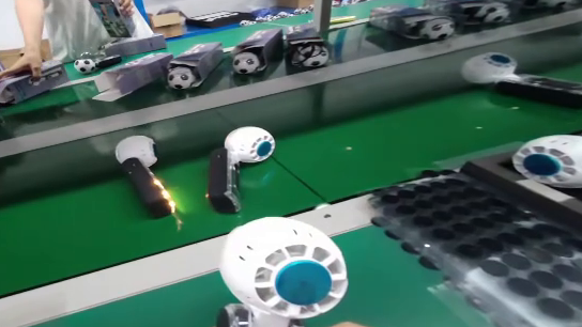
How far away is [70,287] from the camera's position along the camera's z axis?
28.4 cm

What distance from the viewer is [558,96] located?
26.56 inches

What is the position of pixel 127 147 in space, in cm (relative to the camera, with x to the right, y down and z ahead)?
(-21.8, -2.7, 42.8)

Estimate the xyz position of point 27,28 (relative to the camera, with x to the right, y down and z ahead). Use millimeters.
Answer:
(-703, -504, 721)

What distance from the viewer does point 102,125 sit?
938mm

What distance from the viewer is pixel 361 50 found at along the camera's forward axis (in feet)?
14.09

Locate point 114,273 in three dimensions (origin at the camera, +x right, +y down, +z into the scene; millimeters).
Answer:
(-165, 147, 307)

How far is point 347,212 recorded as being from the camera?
0.41 metres

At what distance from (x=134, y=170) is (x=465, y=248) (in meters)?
0.33

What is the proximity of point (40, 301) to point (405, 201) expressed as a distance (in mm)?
377

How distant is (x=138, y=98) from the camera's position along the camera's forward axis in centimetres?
79.8

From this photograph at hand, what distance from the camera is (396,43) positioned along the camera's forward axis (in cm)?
111.9

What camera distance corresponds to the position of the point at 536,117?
62.4 centimetres

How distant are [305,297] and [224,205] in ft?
0.70

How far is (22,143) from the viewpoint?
732mm
